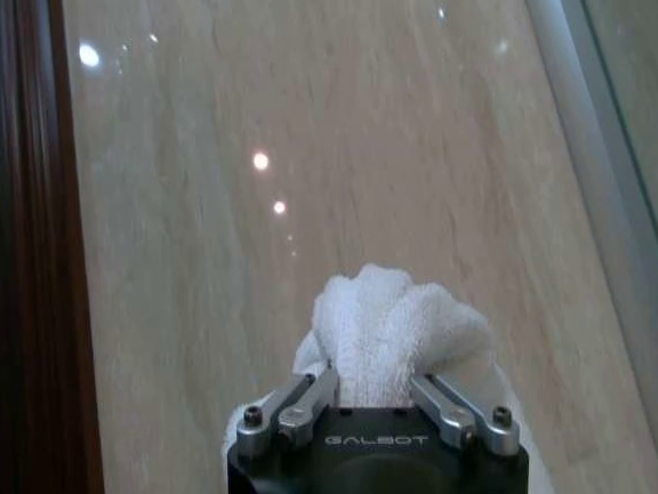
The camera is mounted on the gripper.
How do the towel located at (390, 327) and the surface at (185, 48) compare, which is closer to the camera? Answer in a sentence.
When the towel located at (390, 327) and the surface at (185, 48) are compared by distance to the camera, the closer is the towel located at (390, 327).
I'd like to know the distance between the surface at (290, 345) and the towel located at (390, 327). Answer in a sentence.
The segment joining the surface at (290, 345) and the towel located at (390, 327) has a length of 6.2 in.
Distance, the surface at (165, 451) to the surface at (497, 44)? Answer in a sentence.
distance from the surface at (165, 451) to the surface at (497, 44) is roughly 16.6 in
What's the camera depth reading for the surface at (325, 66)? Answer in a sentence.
The camera depth at the surface at (325, 66) is 14.5 in.
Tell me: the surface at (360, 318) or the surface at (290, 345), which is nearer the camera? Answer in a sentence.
Of the surface at (360, 318) and the surface at (290, 345), the shallower in depth is the surface at (360, 318).
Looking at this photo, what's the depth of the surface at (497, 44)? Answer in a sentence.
The surface at (497, 44) is at a depth of 14.5 in.
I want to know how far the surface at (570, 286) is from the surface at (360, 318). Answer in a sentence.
A string stretched from the surface at (570, 286) to the surface at (360, 318) would measure 9.6 in.
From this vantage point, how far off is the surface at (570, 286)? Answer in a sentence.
From the lens, the surface at (570, 286) is about 12.7 in away.
